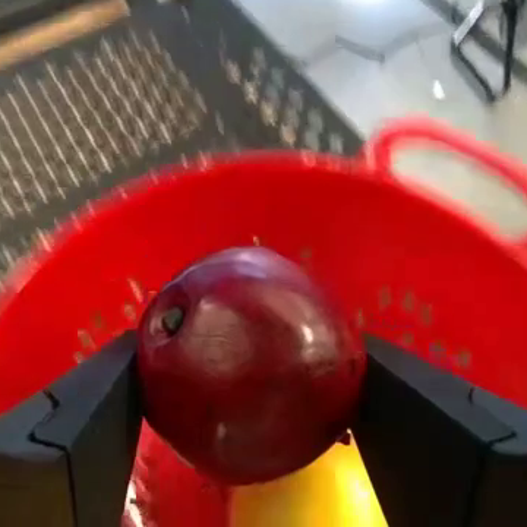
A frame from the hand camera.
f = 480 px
Counting sideways only, which of the dark red fruit at 249,363 or the red colander sits farther from the left side of the frame?
the red colander
To push the dark red fruit at 249,363 closer to the red colander, which way in the camera image should the gripper shove it, right or left?
right
Were the two exactly the same model, which would appear bigger in this gripper's view, the dark red fruit at 249,363 or the red colander?
the dark red fruit
